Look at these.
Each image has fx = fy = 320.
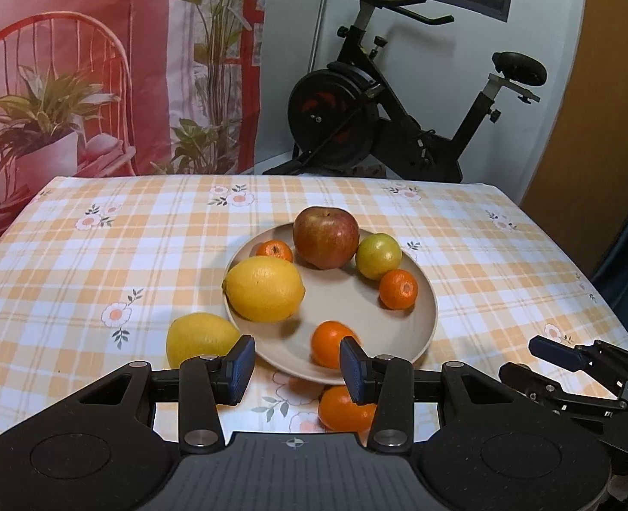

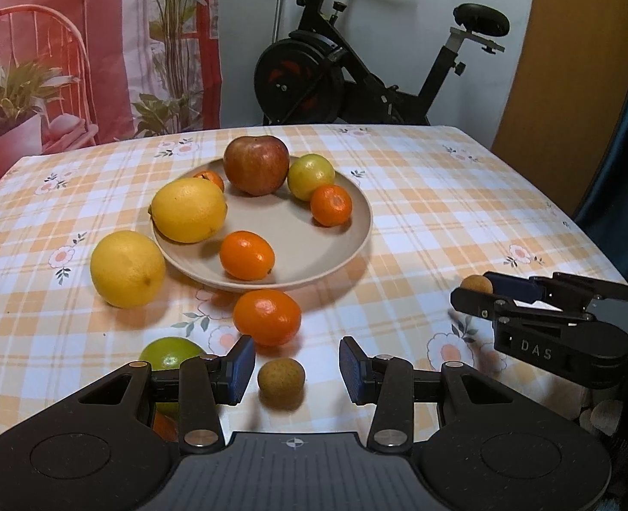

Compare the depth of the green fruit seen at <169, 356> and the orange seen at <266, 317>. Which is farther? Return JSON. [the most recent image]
{"answer": "orange"}
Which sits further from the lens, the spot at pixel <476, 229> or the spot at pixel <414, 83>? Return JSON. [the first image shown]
{"answer": "spot at pixel <414, 83>"}
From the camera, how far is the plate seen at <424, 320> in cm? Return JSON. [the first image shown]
{"answer_cm": 28.2}
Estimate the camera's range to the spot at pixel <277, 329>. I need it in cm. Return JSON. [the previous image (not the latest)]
{"answer_cm": 26.7}
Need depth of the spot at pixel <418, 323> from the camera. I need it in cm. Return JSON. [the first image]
{"answer_cm": 28.4}
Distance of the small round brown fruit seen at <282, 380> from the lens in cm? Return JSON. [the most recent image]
{"answer_cm": 16.9}
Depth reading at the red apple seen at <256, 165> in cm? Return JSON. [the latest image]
{"answer_cm": 28.8}
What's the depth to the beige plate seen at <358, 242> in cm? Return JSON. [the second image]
{"answer_cm": 26.6}
